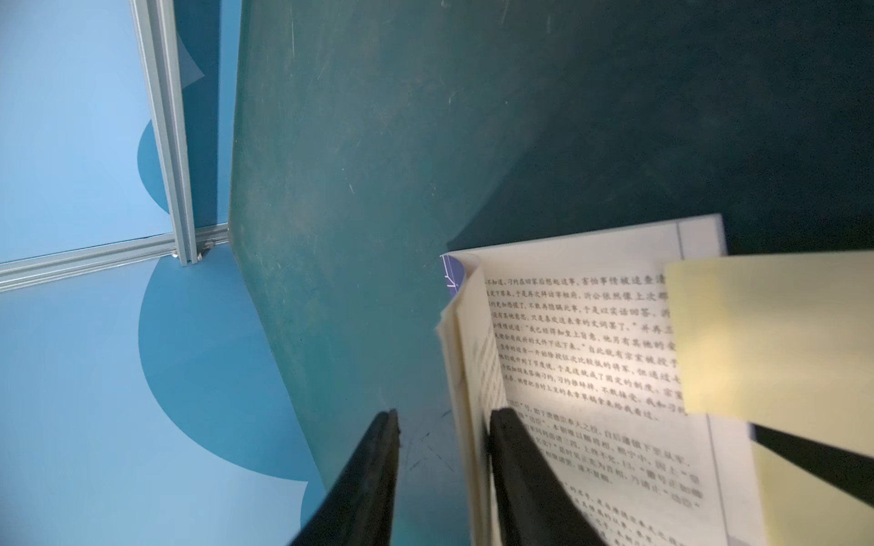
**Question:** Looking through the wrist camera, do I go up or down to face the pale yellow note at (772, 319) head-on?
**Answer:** Up

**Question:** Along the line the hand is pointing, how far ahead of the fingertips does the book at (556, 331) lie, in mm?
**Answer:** 59 mm

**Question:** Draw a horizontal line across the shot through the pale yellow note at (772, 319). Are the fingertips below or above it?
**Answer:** Below

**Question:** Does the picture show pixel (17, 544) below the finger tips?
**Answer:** Yes

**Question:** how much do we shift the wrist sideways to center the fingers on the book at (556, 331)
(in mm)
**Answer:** Right by 59 mm

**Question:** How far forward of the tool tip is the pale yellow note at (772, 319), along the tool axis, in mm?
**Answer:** 16 mm

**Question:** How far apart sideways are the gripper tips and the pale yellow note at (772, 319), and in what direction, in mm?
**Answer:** Right by 104 mm

